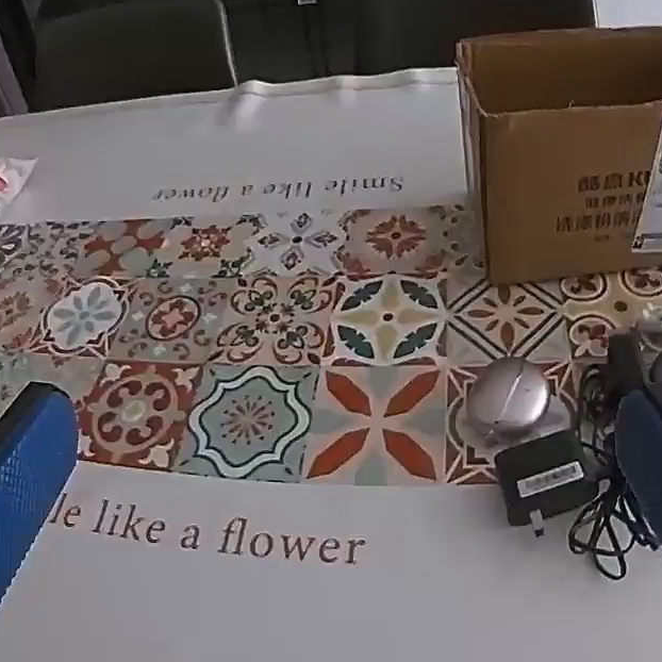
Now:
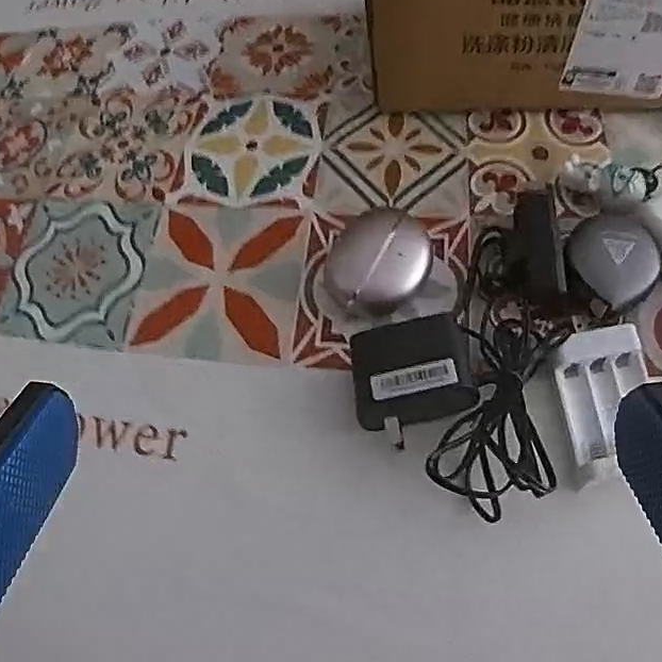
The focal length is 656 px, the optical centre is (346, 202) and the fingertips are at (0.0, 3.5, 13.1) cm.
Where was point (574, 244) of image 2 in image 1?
[656, 371]
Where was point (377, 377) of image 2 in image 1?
[522, 480]
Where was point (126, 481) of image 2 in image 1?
[314, 583]
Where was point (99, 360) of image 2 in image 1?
[280, 490]
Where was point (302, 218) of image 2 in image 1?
[439, 372]
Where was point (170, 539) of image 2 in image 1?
[358, 623]
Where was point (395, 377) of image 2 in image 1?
[536, 479]
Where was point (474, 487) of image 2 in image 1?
[604, 548]
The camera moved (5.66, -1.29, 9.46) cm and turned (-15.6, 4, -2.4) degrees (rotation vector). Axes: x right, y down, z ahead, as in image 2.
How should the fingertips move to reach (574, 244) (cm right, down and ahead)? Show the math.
Match in image 1: (656, 371)
Lens distortion: too large to triangulate
Depth by eye: about 32.5 cm
Right of the camera: about 11.8 cm
Down from the camera: about 2.2 cm
Offset = (right, down, depth) - fingertips = (11.8, 2.2, 32.5) - (0.0, 3.5, 13.1) = (11.8, -1.3, 19.4) cm
Is that point where the fingertips would close? no
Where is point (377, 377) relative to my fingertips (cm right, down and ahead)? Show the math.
Match in image 1: (522, 480)
Lens distortion: too large to triangulate
Depth by eye: about 28.4 cm
Right of the camera: about 1.4 cm
Down from the camera: about 7.8 cm
Offset = (right, down, depth) - fingertips = (1.4, 7.8, 28.4) - (0.0, 3.5, 13.1) = (1.4, 4.3, 15.3) cm
Is that point where the fingertips would close? no
